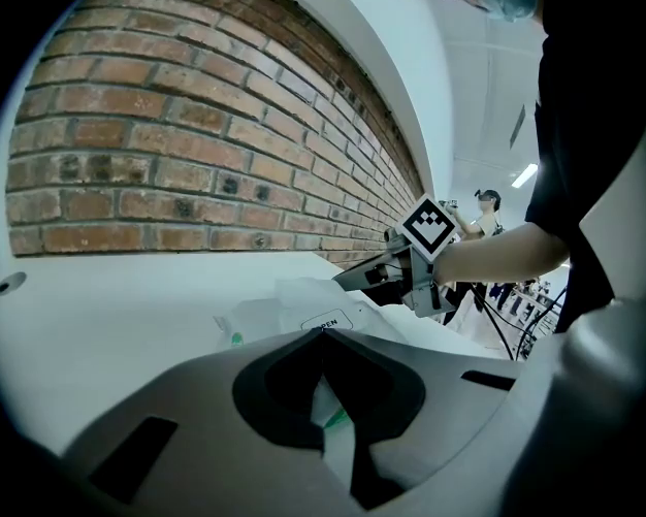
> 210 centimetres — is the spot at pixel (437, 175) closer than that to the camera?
yes
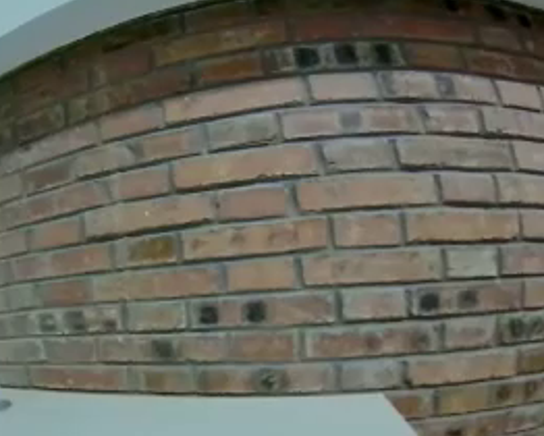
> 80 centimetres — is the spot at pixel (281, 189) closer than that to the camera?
yes
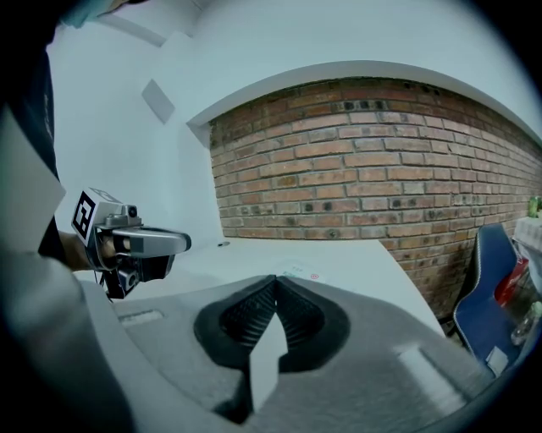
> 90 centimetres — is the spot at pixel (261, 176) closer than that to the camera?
yes
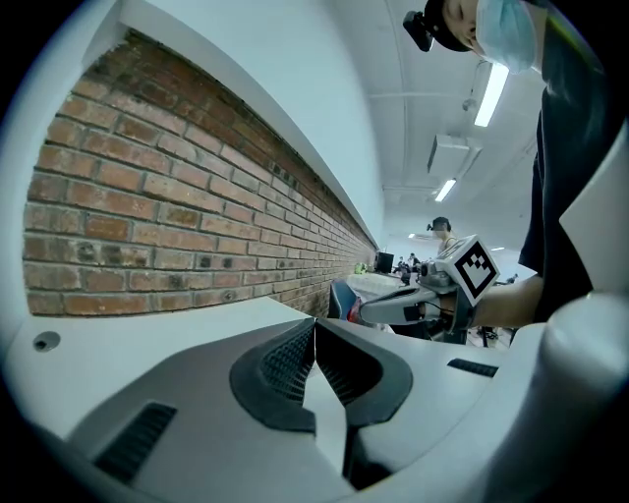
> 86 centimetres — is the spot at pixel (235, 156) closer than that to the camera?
yes
